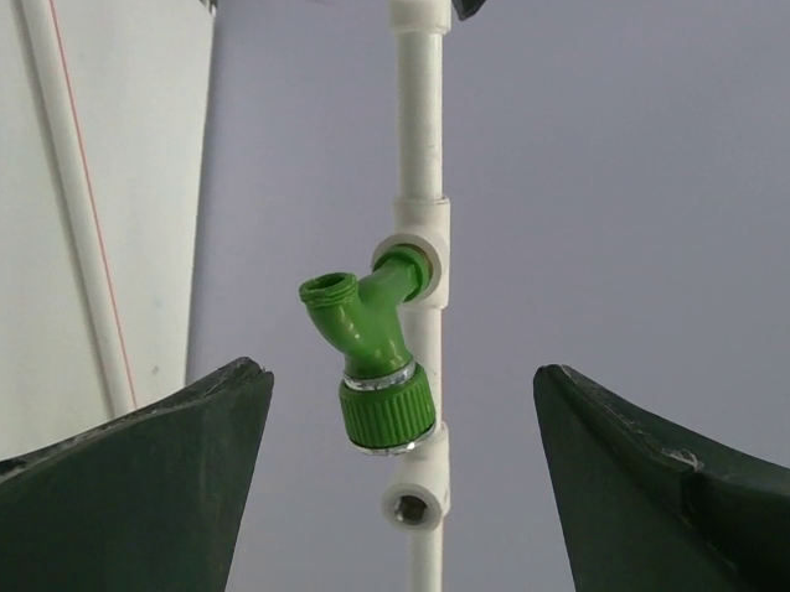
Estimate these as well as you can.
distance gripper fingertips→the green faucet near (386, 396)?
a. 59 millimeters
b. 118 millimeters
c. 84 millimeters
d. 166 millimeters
a.
